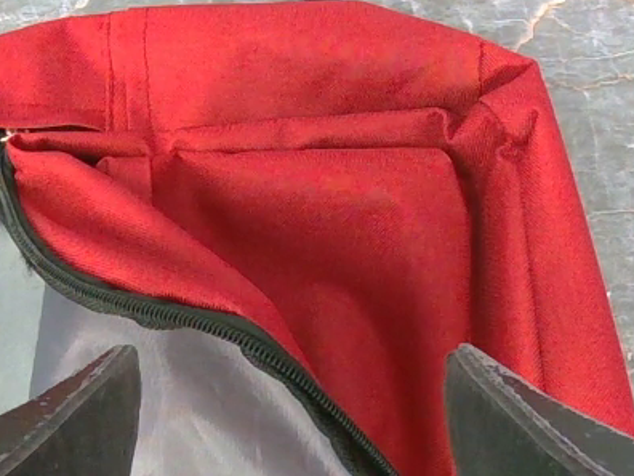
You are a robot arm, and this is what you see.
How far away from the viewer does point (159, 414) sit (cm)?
roughly 25.5 cm
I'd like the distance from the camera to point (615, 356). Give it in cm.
roughly 27.1 cm
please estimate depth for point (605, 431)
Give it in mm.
roughly 95 mm
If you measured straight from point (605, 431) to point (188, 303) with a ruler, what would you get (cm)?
roughly 16.5 cm
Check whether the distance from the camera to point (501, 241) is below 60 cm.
yes
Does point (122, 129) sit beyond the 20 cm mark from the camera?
yes
